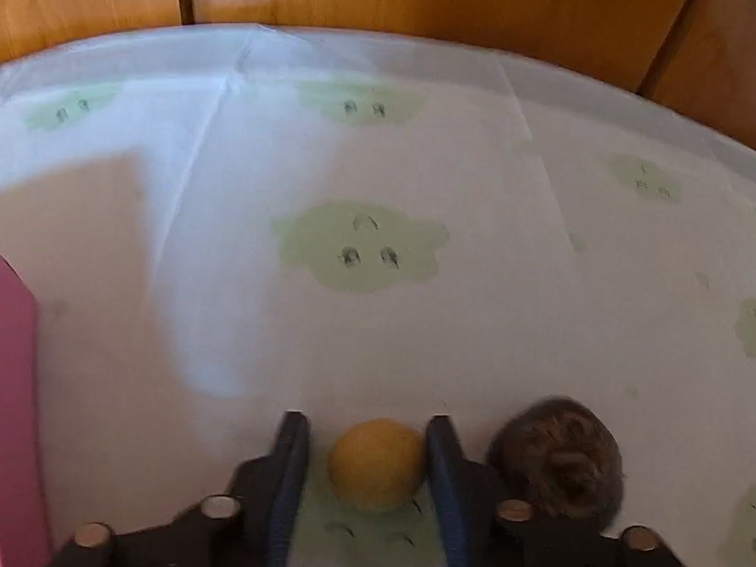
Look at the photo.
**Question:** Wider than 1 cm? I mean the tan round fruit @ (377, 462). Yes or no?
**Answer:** Yes

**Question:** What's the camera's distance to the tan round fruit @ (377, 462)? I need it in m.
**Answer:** Approx. 0.103 m

